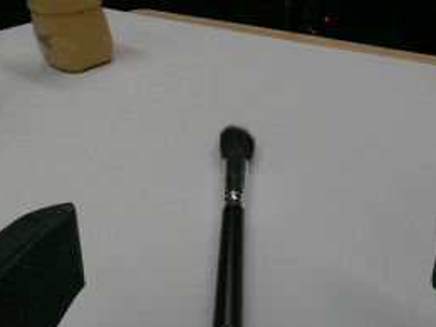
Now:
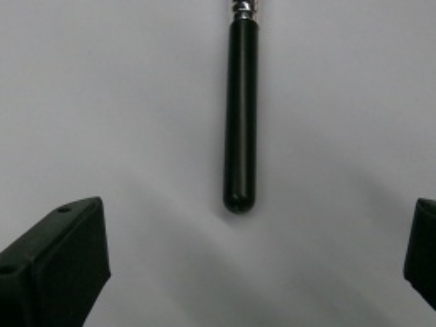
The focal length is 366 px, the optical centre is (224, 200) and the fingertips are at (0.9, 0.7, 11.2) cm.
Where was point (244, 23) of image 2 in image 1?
[233, 207]
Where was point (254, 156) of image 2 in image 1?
[240, 295]
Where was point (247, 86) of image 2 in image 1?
[234, 245]
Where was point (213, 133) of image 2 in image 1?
[205, 288]
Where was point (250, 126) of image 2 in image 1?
[237, 272]
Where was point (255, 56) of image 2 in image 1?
[242, 227]
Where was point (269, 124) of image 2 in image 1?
[255, 278]
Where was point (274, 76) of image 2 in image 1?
[258, 244]
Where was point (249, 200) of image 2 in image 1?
out of view
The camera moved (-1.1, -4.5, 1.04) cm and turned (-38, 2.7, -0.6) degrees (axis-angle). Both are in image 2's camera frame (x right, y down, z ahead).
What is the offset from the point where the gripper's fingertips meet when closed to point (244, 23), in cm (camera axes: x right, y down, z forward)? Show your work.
Same point in image 1: (233, 207)
Lens distortion: small
Corrected for the turn = (233, 207) rotated by (38, -2.7, 0.6) degrees = (217, -75)
Shift in y = -75 - 23 = -98 px
Pixels from centre = -75 - 200 = -275 px
Depth = (focal length * move down - pixels from centre * move ahead) / shift = (366 * (-4.5) - (-275) * 1.04) / (-98) = (-1647 - (-286)) / (-98) = -1361 / (-98) = 13.9 cm
Right of the camera = (x - centre x) * depth / focal length = (244 - 224) * 13.9 / 366 = 0.8 cm
Down from the camera = (y - centre y) * depth / focal length = (23 - 200) * 13.9 / 366 = -6.7 cm
From the fingertips = (right, down, depth) - fingertips = (0.8, -6.7, 13.9) - (0.9, 0.7, 11.2) = (-0.1, -7.4, 2.7) cm
Would the fingertips close on that exact spot? no
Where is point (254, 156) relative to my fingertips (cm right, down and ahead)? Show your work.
Same point in image 1: (240, 295)
Lens distortion: small
Corrected for the turn = (240, 295) rotated by (38, -2.7, 0.6) degrees = (223, 41)
Shift in y = 41 - 156 = -115 px
Pixels from centre = 41 - 200 = -159 px
Depth = (focal length * move down - pixels from centre * move ahead) / shift = (366 * (-4.5) - (-159) * 1.04) / (-115) = (-1647 - (-165.36)) / (-115) = -1481.64 / (-115) = 12.9 cm
Right of the camera = (x - centre x) * depth / focal length = (254 - 224) * 12.9 / 366 = 1.1 cm
Down from the camera = (y - centre y) * depth / focal length = (156 - 200) * 12.9 / 366 = -1.6 cm
From the fingertips = (right, down, depth) - fingertips = (1.1, -1.6, 12.9) - (0.9, 0.7, 11.2) = (0.2, -2.3, 1.7) cm
Would the fingertips close on that exact spot? no
